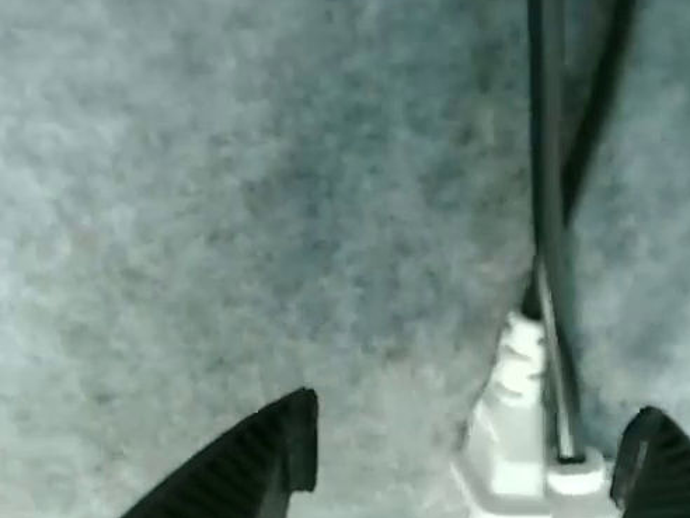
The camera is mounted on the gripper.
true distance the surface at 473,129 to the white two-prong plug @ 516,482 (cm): 7
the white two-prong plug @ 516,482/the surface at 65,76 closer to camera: surface at 65,76
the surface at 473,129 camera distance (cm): 11
